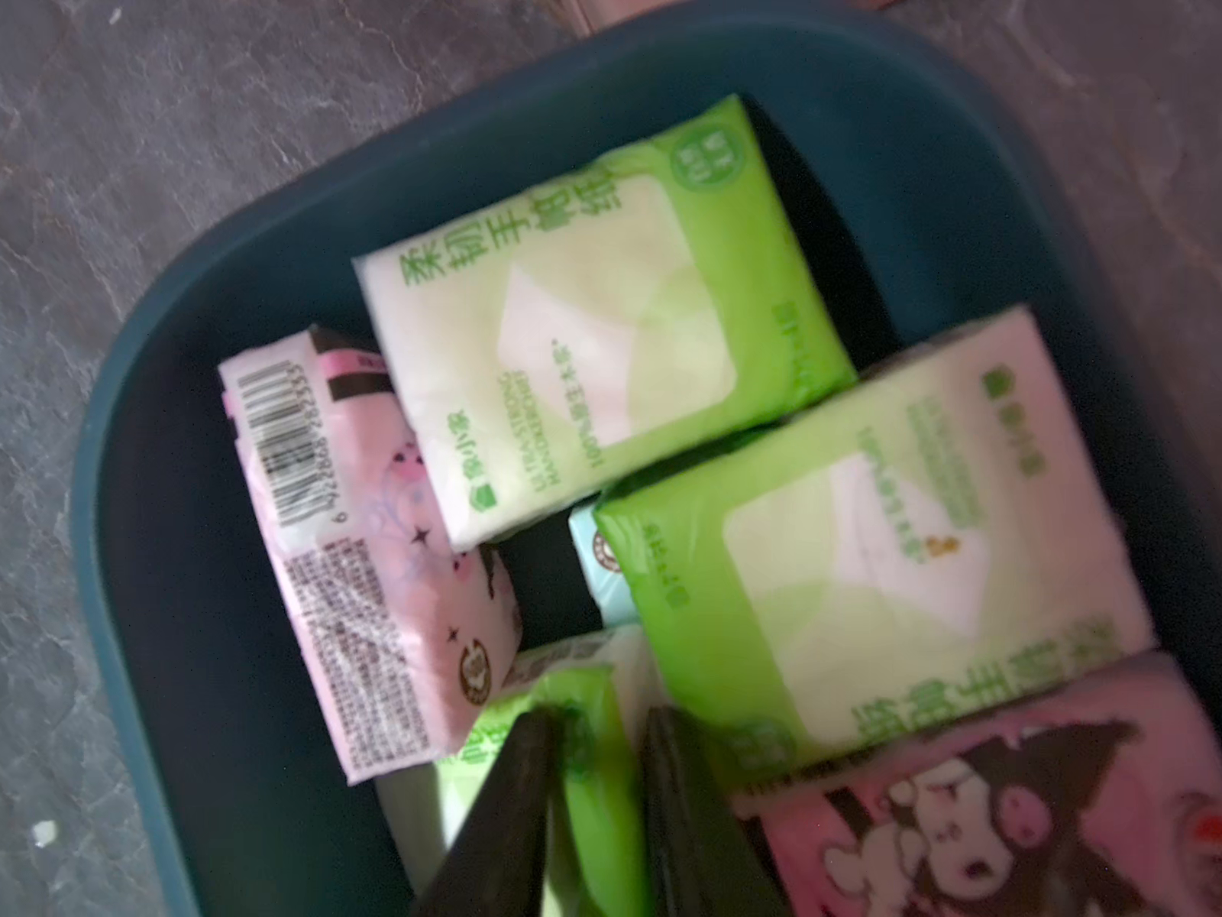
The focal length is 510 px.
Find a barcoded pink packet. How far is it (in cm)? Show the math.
Position in the image: (358, 555)
Edge pixels: (305, 331), (455, 752)
Apparent span = √((455 - 305)² + (752 - 331)²) = 447 px
Physical span ≈ 7.3 cm
Depth = focal length × physical span / apparent span = 510 × 7.3 / 447 = 8.3 cm
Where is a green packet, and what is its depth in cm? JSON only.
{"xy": [588, 803], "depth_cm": 7.9}
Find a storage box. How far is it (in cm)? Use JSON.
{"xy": [105, 555], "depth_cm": 8.3}
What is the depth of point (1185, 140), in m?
0.14
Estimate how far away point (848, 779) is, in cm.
8.2
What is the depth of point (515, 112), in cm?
8.5
